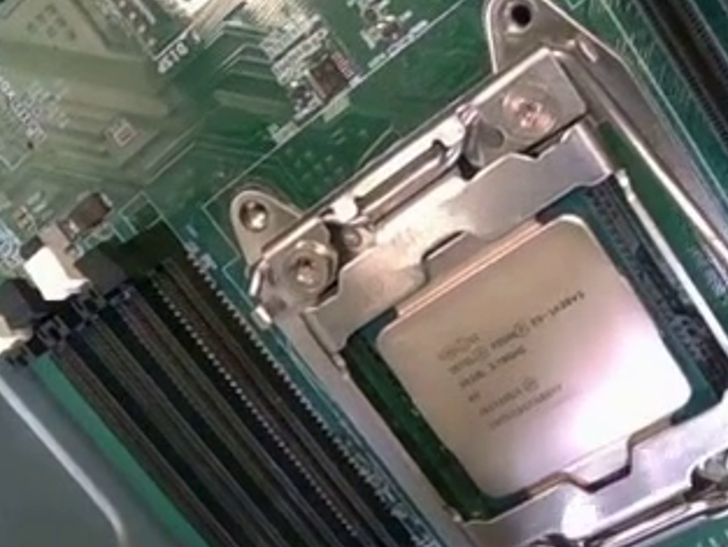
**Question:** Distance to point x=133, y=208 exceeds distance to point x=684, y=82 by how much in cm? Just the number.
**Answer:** 3.5

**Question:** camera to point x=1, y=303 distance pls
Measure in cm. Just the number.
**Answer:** 16.5

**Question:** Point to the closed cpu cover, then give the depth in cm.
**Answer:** x=357, y=224, 15.4 cm

